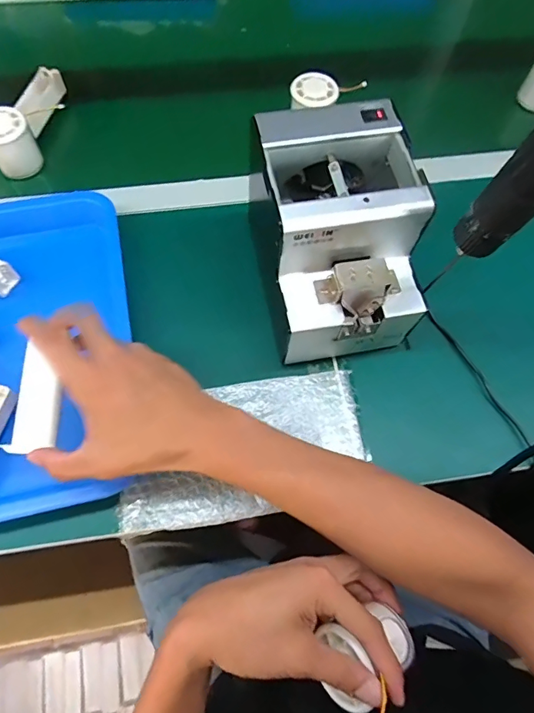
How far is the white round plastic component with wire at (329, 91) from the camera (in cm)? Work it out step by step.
Edges: (289, 89), (366, 86)
Physical size ≈ 9.6 cm
Size in the image = √((366 - 289)² + (89 - 86)²) = 77 px
Focal length ≈ 430 px
Depth = focal length × physical size / size in the image = 430 × 9.6 / 77 = 53.6 cm
